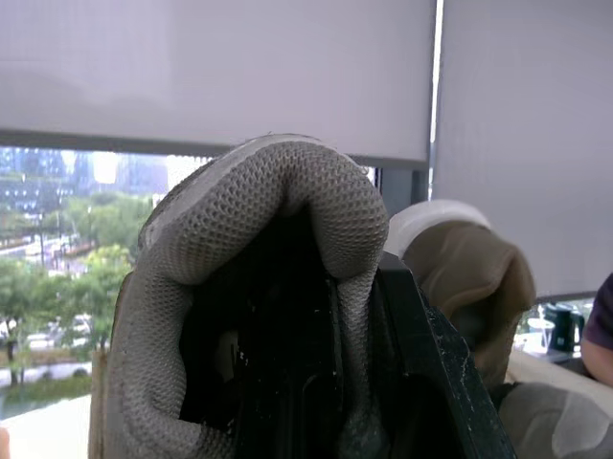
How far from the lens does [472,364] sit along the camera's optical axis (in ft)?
0.21

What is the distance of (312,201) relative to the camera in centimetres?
6.4

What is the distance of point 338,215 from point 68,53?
87.0cm

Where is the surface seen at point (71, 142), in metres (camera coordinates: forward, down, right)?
(0.745, -0.176, -0.476)

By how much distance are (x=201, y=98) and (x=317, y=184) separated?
2.761 ft

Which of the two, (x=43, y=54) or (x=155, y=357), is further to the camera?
(x=43, y=54)

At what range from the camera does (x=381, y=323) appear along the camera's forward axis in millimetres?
67

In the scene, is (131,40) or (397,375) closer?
(397,375)

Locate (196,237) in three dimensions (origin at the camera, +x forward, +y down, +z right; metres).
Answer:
(0.061, 0.001, -0.018)

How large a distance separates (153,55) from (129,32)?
0.191ft

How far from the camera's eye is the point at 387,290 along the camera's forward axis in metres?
0.07

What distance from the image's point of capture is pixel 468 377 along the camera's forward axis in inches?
2.40

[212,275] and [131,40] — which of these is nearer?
[212,275]

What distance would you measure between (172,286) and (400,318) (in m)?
0.04

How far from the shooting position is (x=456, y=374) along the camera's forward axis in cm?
6.0

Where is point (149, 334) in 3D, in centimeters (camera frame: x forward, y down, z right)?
(6.6, 1.8, -2.8)

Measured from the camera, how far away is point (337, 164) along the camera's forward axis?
6.4 cm

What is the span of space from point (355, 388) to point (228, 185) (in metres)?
0.04

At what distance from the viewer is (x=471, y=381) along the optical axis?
60mm

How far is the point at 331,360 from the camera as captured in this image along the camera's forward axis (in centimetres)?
6.0

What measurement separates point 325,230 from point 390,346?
22 millimetres
